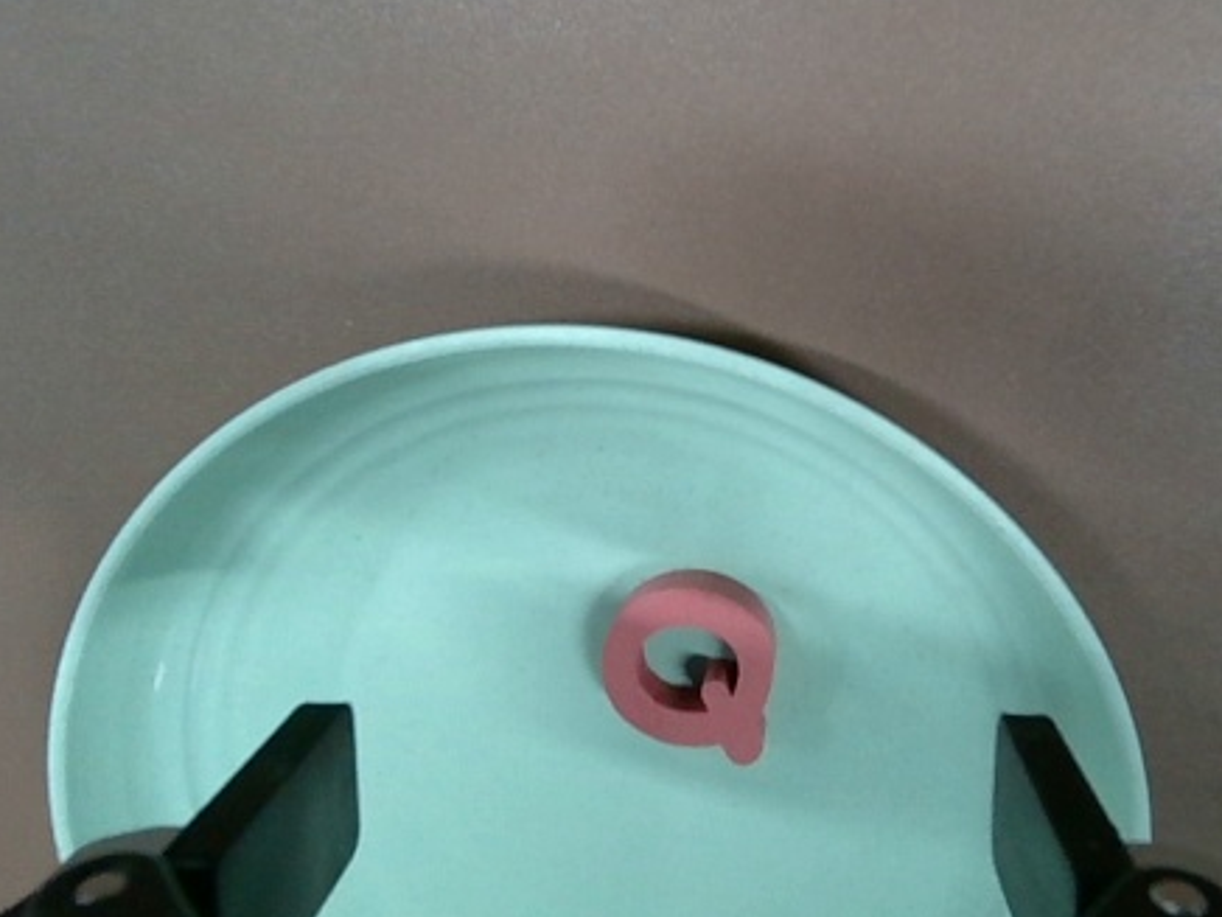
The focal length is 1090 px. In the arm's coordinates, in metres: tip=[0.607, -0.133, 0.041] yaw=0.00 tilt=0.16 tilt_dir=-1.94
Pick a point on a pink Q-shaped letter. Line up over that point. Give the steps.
Pink Q-shaped letter: at (716, 710)
Where the gripper would land: (703, 635)
Gap right in the picture ≈ 0.003 m
Gap up in the picture ≈ -0.013 m
Picture right, in the arm's axes = (cos(yaw), sin(yaw)) = (cos(0.00), sin(0.00)) = (1.000, 0.000)
Picture up, in the arm's axes = (-sin(yaw), cos(yaw)) = (0.000, 1.000)
Move = gap right × picture right + gap up × picture up = 0.003 × (1.000, 0.000) + (-0.013) × (0.000, 1.000) = (0.003, -0.013) m
Target = tip + move = (0.607, -0.133) + (0.003, -0.013) = (0.610, -0.146) m
Length of the move = √(0.003² + (-0.013)²) = 0.013 m
Lined up already (within 0.02 m)? 0.013 < 0.02, so yes
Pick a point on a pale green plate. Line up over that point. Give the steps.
Pale green plate: at (416, 534)
Where the gripper would land: (703, 635)
Gap right in the picture ≈ -0.054 m
Gap up in the picture ≈ 0.019 m
Picture right, in the arm's axes = (cos(yaw), sin(yaw)) = (cos(0.00), sin(0.00)) = (1.000, 0.000)
Picture up, in the arm's axes = (-sin(yaw), cos(yaw)) = (0.000, 1.000)
Move = gap right × picture right + gap up × picture up = -0.054 × (1.000, 0.000) + 0.019 × (0.000, 1.000) = (-0.054, 0.019) m
Target = tip + move = (0.607, -0.133) + (-0.054, 0.019) = (0.553, -0.114) m
Length of the move = √((-0.054)² + 0.019²) = 0.057 m
Lined up already (within 0.02 m)? 0.057 ≥ 0.02, so no
